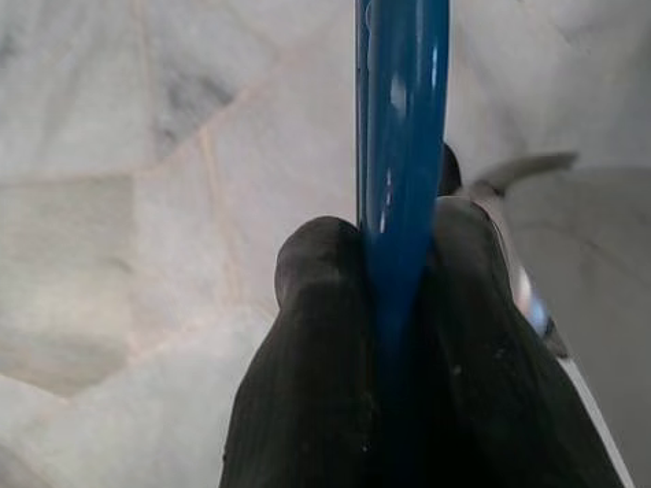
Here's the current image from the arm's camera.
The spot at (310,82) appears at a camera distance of 632 millimetres.
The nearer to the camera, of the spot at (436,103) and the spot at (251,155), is the spot at (436,103).
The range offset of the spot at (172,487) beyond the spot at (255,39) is 120 millimetres.
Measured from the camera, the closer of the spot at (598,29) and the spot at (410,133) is the spot at (410,133).
